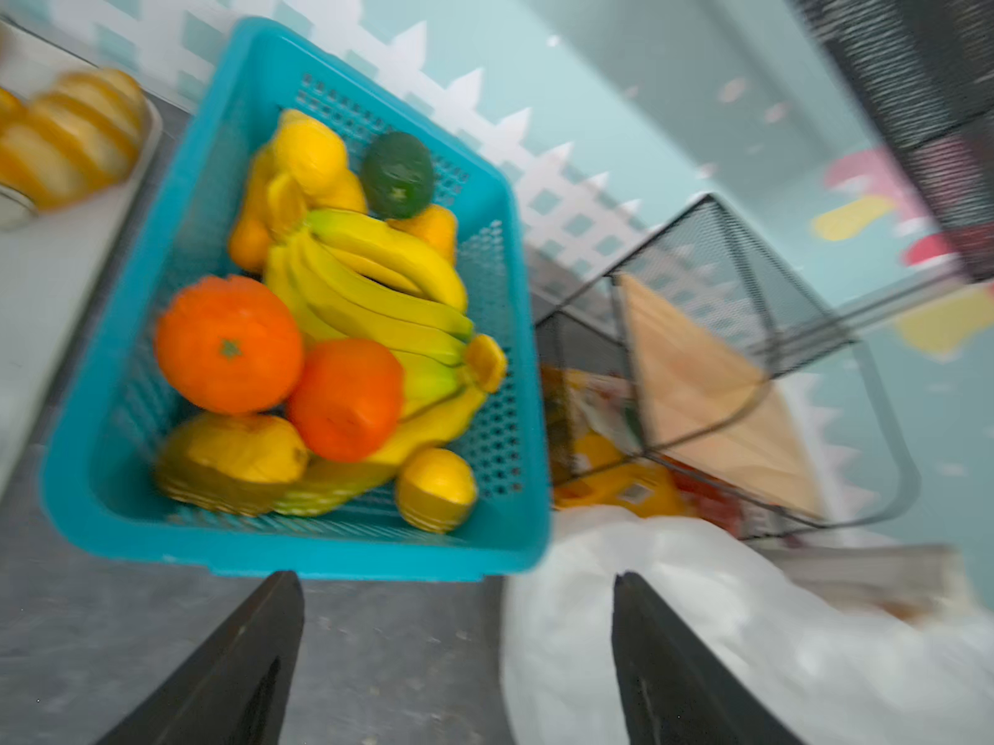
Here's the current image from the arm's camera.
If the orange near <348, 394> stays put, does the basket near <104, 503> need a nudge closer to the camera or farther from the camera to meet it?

farther

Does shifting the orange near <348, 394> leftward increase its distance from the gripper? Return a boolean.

True

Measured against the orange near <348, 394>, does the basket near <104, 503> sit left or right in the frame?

left

